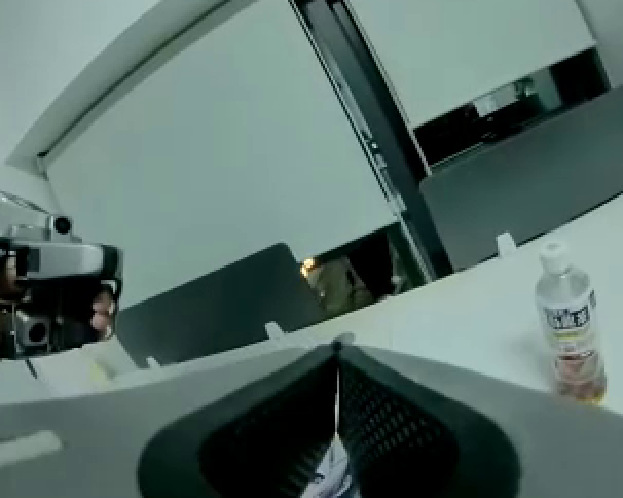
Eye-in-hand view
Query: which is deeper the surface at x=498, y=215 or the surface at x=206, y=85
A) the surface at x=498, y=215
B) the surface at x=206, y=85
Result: B
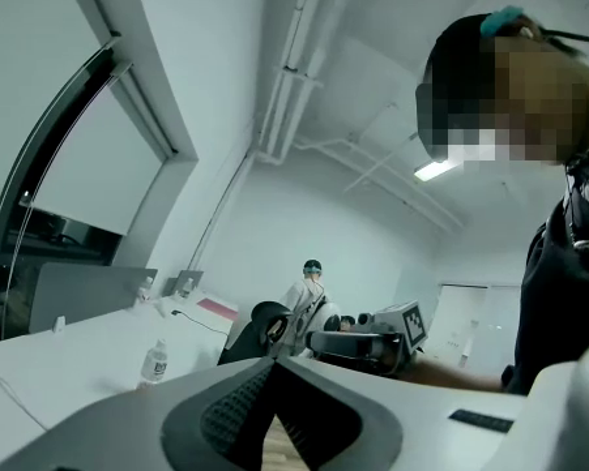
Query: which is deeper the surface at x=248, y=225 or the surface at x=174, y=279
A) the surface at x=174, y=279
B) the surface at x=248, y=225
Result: B
